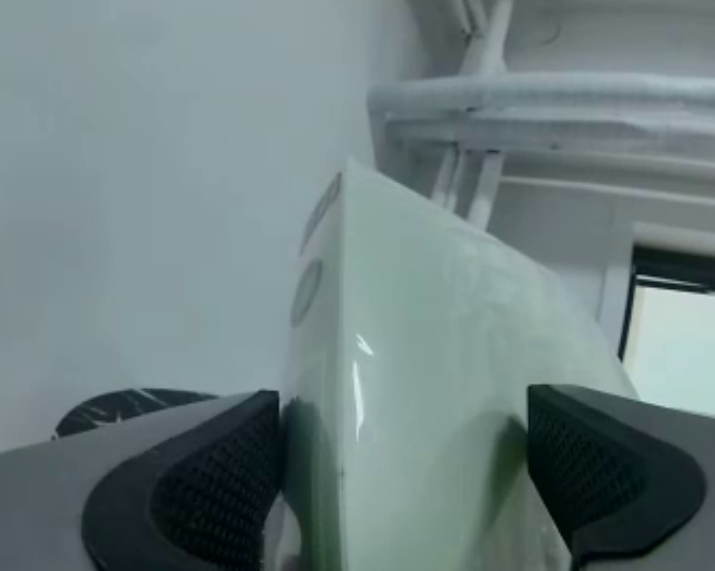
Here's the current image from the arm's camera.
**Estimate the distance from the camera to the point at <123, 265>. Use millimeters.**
Its depth is about 732 mm.

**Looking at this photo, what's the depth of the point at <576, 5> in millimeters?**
1114 mm, roughly.

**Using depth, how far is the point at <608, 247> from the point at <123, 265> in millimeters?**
Best guess: 1633 mm.

